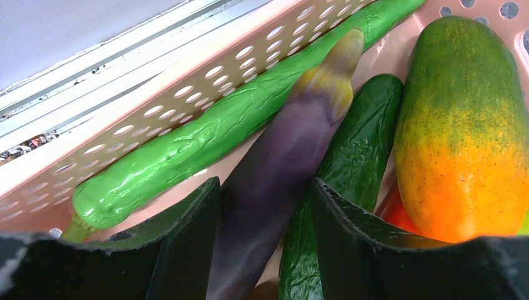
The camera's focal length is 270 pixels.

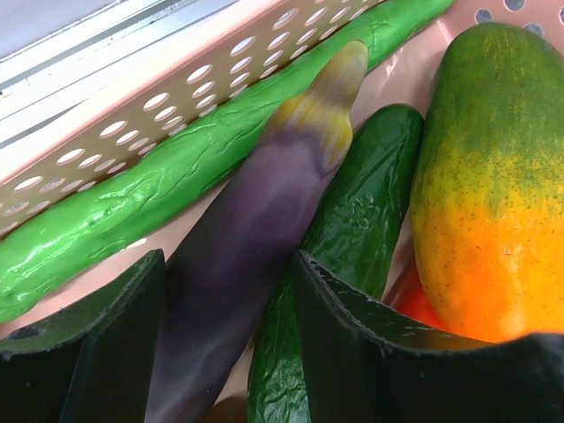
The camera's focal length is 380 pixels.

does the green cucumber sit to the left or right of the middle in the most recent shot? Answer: left
